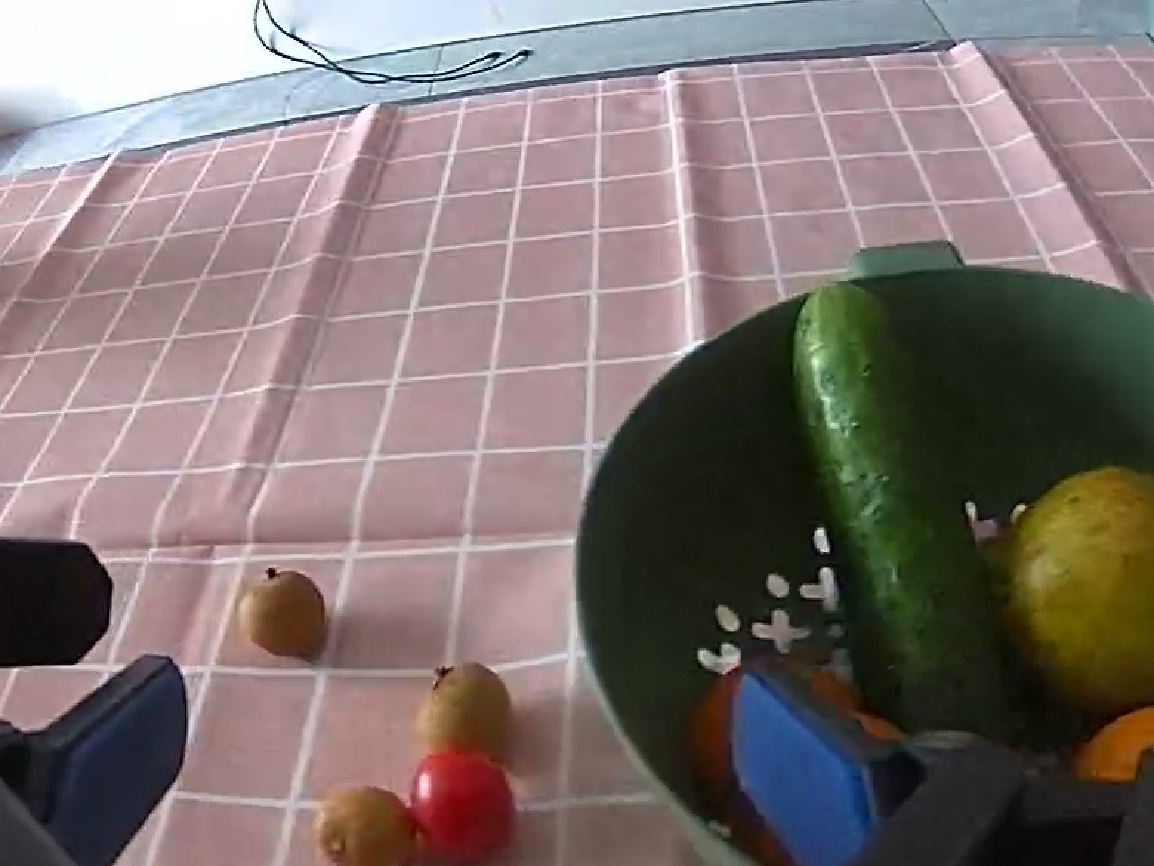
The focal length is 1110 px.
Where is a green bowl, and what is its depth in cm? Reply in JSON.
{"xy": [1052, 375], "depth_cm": 28.0}
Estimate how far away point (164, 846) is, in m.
0.292
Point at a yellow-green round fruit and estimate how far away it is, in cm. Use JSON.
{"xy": [1117, 576], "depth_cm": 22.5}
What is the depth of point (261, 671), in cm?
33.6
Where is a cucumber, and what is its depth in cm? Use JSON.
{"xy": [920, 609], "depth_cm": 24.0}
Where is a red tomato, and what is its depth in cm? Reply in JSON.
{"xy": [460, 797], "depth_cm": 26.4}
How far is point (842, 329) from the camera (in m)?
0.269
